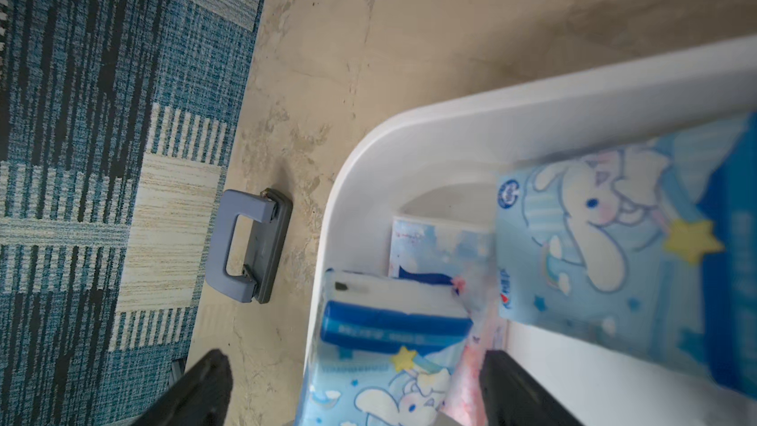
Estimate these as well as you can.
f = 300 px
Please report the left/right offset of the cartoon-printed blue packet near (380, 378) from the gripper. 8 mm right
